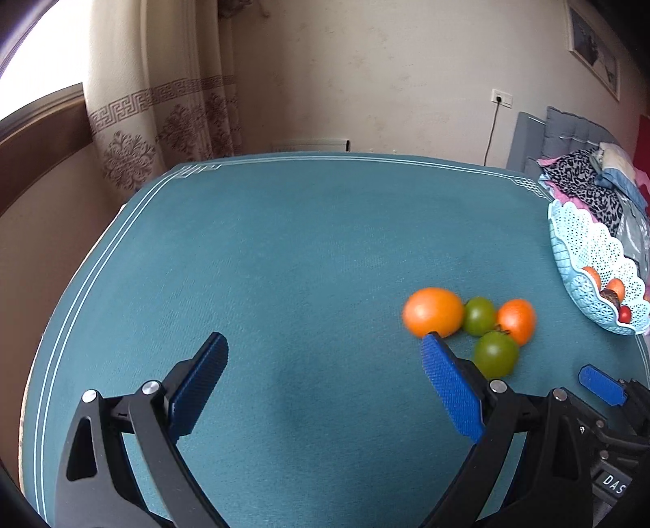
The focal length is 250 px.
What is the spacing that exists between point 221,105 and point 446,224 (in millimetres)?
933

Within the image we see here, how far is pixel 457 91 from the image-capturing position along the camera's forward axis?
1006 millimetres

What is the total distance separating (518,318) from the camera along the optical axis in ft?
0.46

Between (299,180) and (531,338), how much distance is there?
32.5cm

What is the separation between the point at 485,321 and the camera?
0.489ft

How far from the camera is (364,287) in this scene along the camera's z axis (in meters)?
0.20

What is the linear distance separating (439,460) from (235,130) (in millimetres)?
1389

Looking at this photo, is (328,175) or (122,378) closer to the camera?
(122,378)

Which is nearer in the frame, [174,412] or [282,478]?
[174,412]

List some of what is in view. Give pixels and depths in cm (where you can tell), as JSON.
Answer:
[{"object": "curtain", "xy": [163, 114], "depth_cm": 45.7}, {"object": "big orange", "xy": [433, 311], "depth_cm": 14.8}, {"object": "green tomato", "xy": [496, 353], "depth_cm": 12.3}, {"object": "basket", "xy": [577, 240]}]

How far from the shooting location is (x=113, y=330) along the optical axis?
0.15m

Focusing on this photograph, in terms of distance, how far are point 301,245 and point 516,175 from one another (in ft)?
1.67

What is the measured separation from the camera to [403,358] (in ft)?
0.51

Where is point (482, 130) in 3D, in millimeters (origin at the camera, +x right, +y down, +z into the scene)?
(988, -849, 1147)

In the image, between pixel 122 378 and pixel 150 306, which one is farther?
pixel 150 306

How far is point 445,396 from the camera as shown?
0.260ft

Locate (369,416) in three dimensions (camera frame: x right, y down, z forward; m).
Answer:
(0.028, 0.088, 0.128)

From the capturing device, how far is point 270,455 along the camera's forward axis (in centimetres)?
10.9
